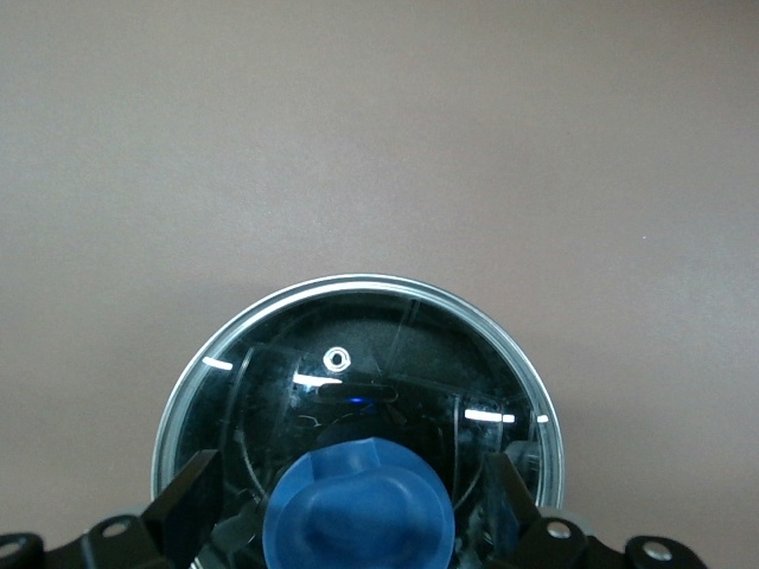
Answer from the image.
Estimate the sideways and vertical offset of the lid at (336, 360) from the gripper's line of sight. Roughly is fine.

1 cm to the left / 3 cm up

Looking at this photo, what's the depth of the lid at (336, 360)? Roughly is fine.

20 cm

